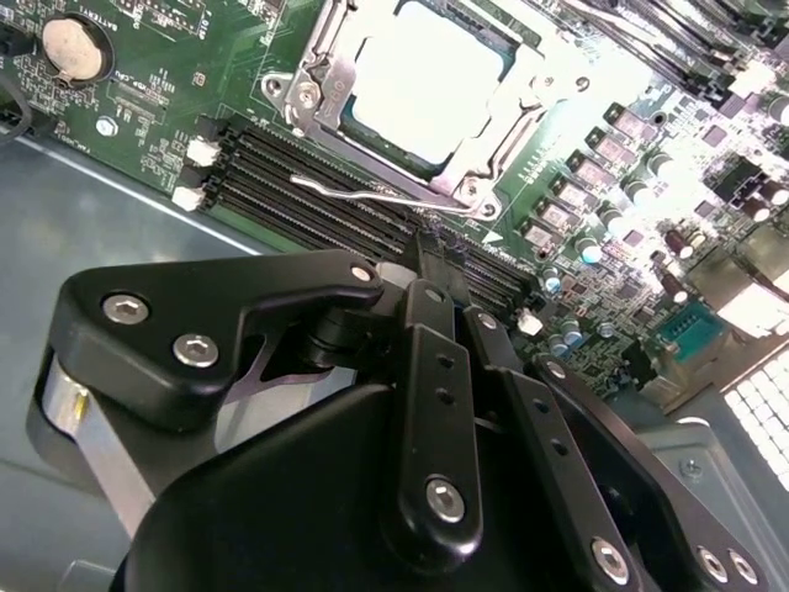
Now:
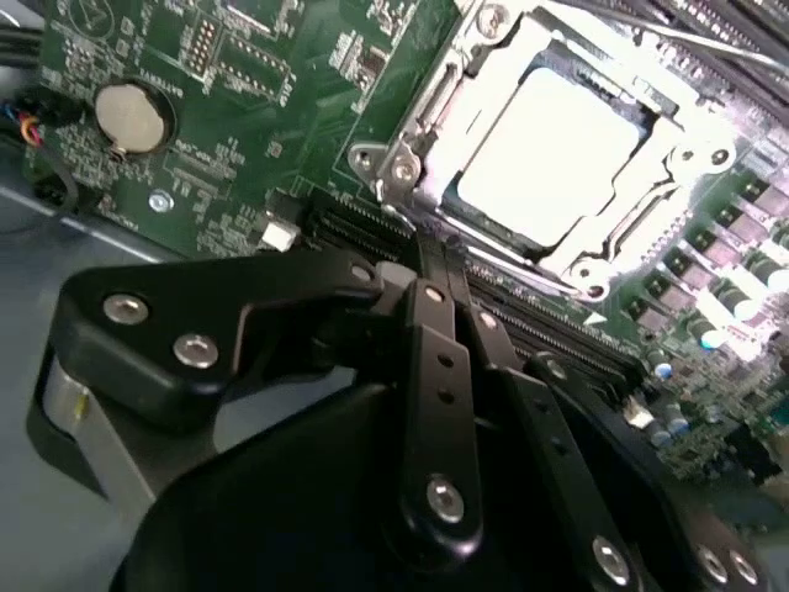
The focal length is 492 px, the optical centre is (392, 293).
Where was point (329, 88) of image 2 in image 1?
[240, 23]
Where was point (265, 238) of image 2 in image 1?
[189, 154]
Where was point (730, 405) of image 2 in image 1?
[623, 322]
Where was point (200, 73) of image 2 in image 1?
[130, 9]
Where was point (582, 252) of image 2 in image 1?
[468, 171]
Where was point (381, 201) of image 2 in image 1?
[291, 125]
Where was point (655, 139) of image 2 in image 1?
[518, 66]
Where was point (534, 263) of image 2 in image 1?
[428, 182]
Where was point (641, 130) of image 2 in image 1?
[506, 57]
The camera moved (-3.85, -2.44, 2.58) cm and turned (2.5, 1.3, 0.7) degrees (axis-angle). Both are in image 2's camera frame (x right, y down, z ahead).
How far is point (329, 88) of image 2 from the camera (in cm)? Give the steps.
Match in image 1: (240, 23)
Lens distortion: small
Corrected for the turn = (240, 23) rotated by (-2.5, -1.3, -0.7) degrees = (228, 50)
Parallax in x = 228 − 329 = -101 px
Pixels from centre = 228 − 392 = -164 px
Depth = (focal length × move right − pixels from centre × move ahead) ÷ parallax = (492 × (-3.85) − (-164) × 2.58) ÷ (-101) = (-1894.2 − (-423.12)) ÷ (-101) = -1471.08 ÷ (-101) = 14.6 cm
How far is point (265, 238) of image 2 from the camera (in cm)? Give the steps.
Match in image 1: (189, 154)
Lens distortion: small
Corrected for the turn = (189, 154) rotated by (-2.5, -1.3, -0.7) degrees = (177, 178)
Parallax in x = 177 − 265 = -88 px
Pixels from centre = 177 − 392 = -215 px
Depth = (focal length × move right − pixels from centre × move ahead) ÷ parallax = (492 × (-3.85) − (-215) × 2.58) ÷ (-88) = (-1894.2 − (-554.7)) ÷ (-88) = -1339.5 ÷ (-88) = 15.2 cm
